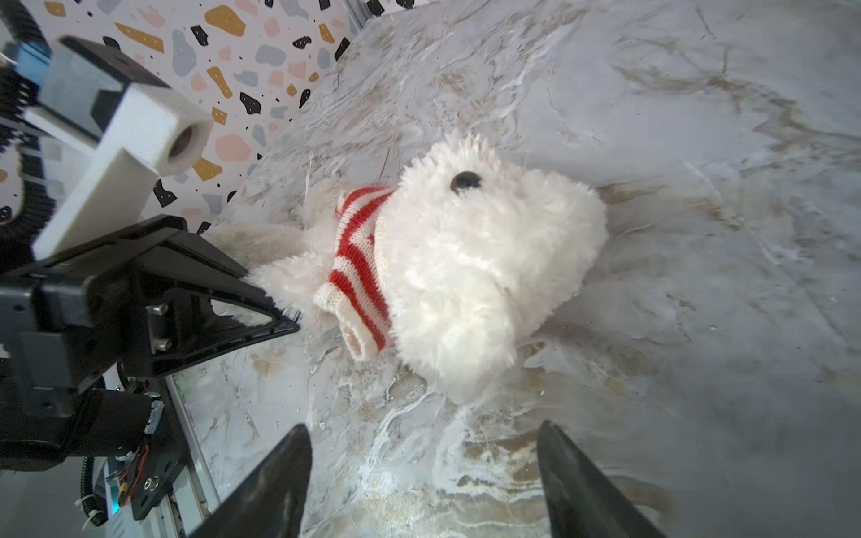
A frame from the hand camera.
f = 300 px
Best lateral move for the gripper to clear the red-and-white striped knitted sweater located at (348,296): right.
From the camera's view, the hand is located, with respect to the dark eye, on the left.
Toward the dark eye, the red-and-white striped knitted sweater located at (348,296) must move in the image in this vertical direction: up.
